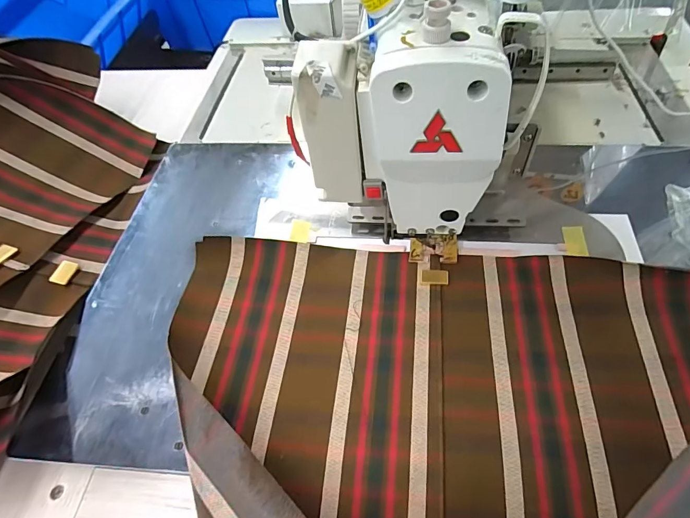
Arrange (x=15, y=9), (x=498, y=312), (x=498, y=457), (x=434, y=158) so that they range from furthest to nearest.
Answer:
(x=15, y=9) > (x=498, y=312) > (x=498, y=457) > (x=434, y=158)

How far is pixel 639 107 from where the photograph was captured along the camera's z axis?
0.600m

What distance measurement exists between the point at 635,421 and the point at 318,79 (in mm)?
398

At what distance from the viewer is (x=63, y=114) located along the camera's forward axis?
2.031ft

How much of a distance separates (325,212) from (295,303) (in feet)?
0.463

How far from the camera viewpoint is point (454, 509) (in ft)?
1.090

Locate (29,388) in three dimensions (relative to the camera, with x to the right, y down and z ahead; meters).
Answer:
(-0.323, 0.133, 0.437)

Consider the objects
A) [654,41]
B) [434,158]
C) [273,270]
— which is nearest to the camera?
[434,158]

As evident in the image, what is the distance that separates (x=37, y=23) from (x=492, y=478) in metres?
1.543

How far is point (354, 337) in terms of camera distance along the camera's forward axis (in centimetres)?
42.7

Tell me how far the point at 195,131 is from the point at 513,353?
59.7 centimetres

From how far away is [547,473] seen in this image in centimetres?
33.5

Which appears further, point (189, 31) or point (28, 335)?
point (189, 31)

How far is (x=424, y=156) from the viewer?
11.97 inches

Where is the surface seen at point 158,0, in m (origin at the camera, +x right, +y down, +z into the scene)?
(-0.532, -0.744, 1.194)

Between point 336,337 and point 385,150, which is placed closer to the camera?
point 385,150

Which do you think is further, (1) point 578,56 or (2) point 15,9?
(2) point 15,9

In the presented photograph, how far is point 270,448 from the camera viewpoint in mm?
374

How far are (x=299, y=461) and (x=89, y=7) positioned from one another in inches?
56.00

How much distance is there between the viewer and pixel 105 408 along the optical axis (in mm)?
420

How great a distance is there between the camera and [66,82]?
2.062ft

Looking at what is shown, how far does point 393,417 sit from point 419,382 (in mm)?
42

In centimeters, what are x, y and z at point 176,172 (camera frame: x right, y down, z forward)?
(-24.6, -12.7, 60.9)
